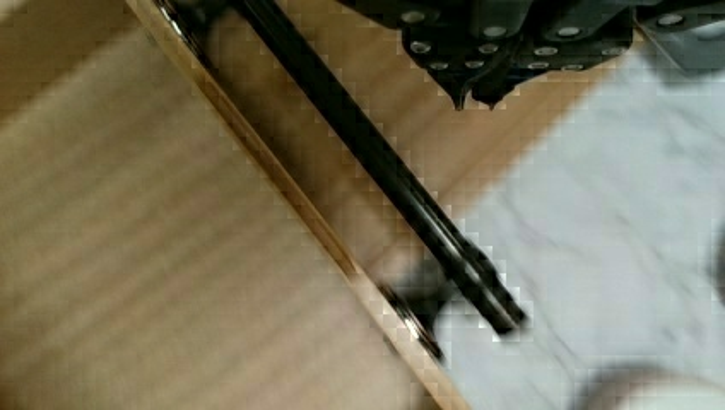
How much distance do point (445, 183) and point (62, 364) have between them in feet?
1.000

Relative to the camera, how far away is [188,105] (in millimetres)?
394

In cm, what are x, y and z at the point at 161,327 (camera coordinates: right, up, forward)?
(-15.0, -9.2, 37.9)

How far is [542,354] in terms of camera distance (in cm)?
39.1

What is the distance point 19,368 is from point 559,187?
41.7cm

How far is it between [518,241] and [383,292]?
0.148m

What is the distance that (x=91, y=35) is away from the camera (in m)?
0.368

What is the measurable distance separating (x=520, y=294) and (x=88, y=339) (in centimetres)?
31.6

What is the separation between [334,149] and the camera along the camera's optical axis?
1.295ft

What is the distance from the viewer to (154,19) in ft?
1.000

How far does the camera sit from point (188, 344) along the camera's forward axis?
37.9 centimetres

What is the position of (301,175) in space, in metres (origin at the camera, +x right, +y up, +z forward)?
(-0.051, 0.018, 0.392)

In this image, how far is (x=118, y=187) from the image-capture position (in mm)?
387

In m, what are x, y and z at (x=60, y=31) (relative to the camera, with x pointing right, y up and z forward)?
(-0.203, 0.110, 0.346)

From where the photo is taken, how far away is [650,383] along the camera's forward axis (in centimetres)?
34.9

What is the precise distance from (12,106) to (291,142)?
0.651ft

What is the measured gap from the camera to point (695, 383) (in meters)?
0.340

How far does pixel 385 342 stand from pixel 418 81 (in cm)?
19.5
